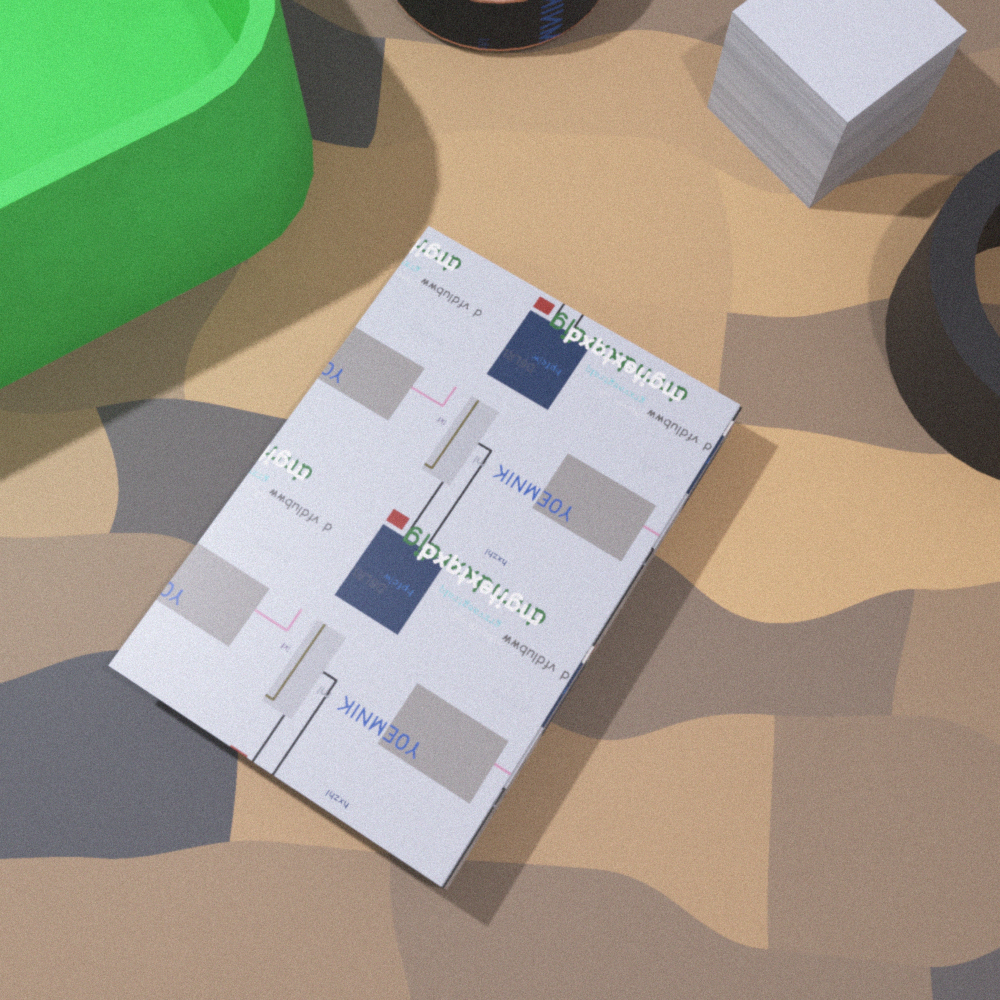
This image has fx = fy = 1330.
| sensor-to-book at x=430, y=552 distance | 40 cm |
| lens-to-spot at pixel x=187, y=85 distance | 47 cm |
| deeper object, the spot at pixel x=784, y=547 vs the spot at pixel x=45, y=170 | the spot at pixel x=784, y=547 |
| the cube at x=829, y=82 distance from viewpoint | 42 cm |
